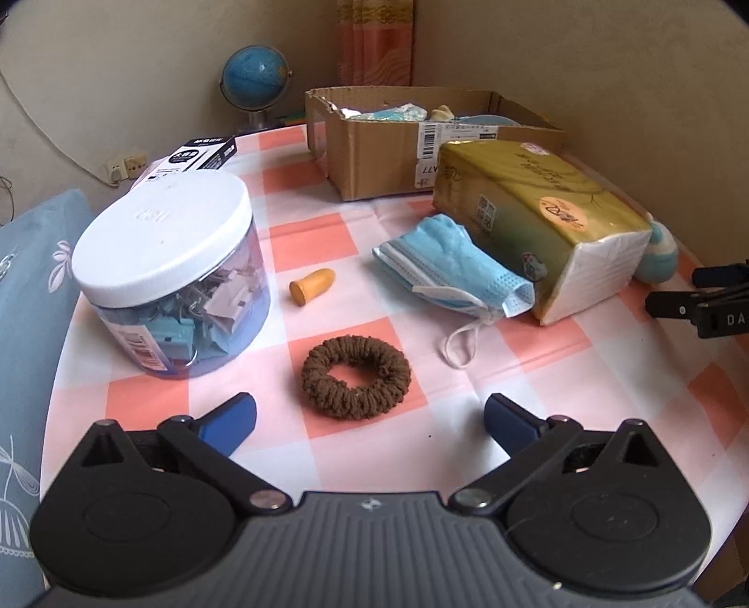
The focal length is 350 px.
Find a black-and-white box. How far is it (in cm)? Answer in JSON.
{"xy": [201, 155], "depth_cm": 31.0}
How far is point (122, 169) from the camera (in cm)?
93.9
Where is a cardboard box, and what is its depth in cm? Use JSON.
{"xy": [374, 155], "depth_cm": 23.6}
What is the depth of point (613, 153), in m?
0.330
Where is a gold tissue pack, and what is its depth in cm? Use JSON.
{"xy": [538, 211], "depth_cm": 16.0}
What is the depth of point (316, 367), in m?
0.150
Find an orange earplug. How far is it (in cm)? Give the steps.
Location: (311, 285)
Edge pixels: (290, 297), (335, 276)
Size in the image = √((335 - 290)² + (297 - 276)²) = 50 px
True size ≈ 2.9 cm
Distance from the camera = focal length · true size / size in the image = 350 · 2.9 / 50 = 20.3 cm
